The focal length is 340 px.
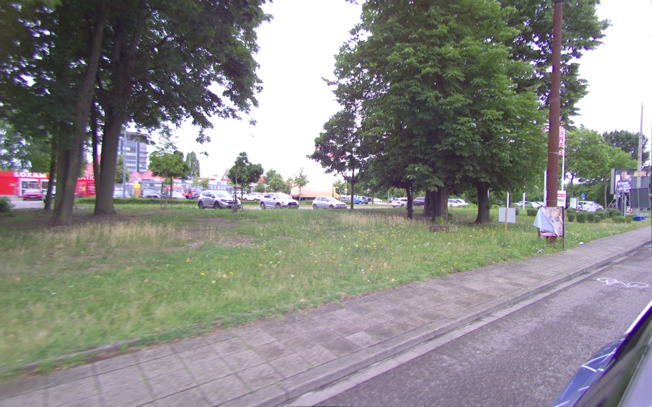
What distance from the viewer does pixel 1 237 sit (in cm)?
935

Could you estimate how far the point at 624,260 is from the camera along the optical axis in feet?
30.0

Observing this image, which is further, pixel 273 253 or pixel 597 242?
pixel 597 242

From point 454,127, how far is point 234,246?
35.5ft

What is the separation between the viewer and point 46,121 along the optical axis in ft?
36.3

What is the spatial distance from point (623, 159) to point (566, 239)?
73136 mm

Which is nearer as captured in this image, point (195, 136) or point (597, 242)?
point (597, 242)

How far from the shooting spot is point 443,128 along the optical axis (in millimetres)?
16940

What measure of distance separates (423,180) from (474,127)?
10.2 feet

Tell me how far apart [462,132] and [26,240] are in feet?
48.1

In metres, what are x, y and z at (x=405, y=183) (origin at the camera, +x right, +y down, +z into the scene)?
(5.27, -0.98, 21.17)

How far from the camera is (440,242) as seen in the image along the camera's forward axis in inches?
360

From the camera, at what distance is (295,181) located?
161 ft

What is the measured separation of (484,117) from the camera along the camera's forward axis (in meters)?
13.2

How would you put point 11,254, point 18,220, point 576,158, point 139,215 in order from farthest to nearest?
point 576,158 → point 139,215 → point 18,220 → point 11,254

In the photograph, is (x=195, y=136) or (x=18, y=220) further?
(x=195, y=136)

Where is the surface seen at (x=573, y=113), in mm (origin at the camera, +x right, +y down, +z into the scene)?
(15690, -5152, 21028)

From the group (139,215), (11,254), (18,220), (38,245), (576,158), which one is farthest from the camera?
(576,158)

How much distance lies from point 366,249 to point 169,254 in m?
4.38

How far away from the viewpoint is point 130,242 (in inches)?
345

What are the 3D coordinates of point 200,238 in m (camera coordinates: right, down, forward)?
(-3.68, 1.15, 10.22)

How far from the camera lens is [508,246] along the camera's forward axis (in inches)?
341

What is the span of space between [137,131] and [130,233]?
1182 cm
